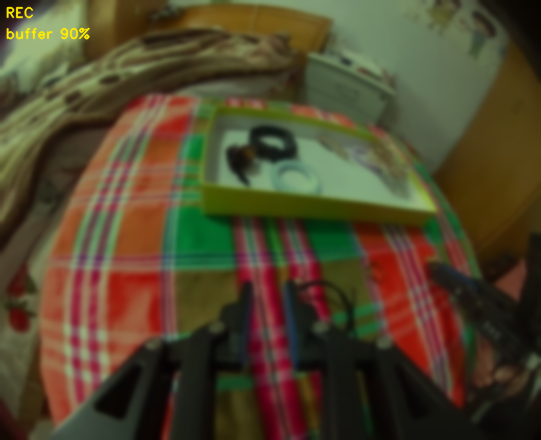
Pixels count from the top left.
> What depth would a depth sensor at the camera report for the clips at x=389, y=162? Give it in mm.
235
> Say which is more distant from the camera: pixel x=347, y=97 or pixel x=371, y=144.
pixel x=347, y=97
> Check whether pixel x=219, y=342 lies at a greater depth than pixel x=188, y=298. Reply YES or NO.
NO.
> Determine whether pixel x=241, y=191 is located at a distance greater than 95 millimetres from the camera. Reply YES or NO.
YES.
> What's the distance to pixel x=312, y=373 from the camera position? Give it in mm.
115
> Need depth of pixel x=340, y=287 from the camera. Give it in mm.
155
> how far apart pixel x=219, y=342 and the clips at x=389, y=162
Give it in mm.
281
